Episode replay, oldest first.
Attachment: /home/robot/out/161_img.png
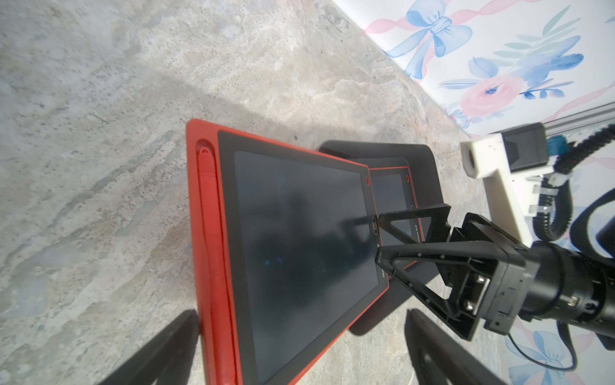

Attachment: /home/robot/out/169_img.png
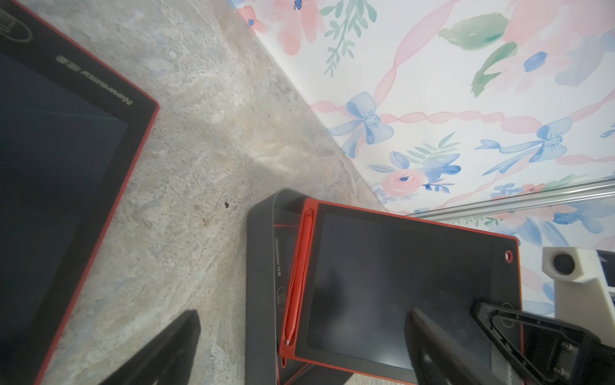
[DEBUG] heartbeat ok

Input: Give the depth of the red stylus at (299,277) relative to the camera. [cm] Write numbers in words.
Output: Twenty-one centimetres
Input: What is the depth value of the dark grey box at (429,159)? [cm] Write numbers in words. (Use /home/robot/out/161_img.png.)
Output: Thirty-five centimetres
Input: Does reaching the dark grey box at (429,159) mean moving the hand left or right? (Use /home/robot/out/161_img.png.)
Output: Right
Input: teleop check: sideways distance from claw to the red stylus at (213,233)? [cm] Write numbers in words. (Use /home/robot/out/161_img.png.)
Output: Four centimetres left
